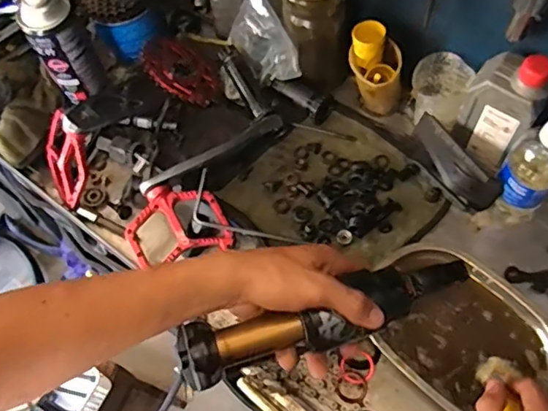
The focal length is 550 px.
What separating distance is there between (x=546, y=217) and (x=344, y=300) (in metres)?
0.384

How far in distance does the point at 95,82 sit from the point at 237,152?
222 millimetres

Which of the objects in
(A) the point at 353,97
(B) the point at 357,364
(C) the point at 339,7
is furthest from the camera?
(A) the point at 353,97

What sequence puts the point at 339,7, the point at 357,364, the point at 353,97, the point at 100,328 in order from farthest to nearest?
the point at 353,97 → the point at 339,7 → the point at 357,364 → the point at 100,328

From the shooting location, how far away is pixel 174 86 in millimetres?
753

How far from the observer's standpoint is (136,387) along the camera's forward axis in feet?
3.889

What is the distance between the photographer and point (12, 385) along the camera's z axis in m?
0.399

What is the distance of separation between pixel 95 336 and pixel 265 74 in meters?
0.447

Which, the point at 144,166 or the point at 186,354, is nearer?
the point at 186,354

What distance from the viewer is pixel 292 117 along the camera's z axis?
2.525ft

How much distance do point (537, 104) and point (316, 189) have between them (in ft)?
0.892

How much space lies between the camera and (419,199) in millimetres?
691

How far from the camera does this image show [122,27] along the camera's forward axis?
76.1cm

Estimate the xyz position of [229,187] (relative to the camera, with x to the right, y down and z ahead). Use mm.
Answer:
(-57, -23, 717)

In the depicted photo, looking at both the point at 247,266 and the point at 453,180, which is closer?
the point at 247,266

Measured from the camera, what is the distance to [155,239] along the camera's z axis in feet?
2.276

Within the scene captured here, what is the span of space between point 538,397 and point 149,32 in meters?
0.645

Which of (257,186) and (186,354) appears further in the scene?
(257,186)

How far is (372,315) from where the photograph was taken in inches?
17.42

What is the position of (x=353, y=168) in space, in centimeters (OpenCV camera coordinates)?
(10.1, -4.7, 70.1)

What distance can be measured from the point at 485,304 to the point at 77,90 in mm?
581

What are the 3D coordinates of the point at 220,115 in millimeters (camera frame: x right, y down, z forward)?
(-74, -123, 767)

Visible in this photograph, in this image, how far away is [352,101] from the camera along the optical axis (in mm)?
768
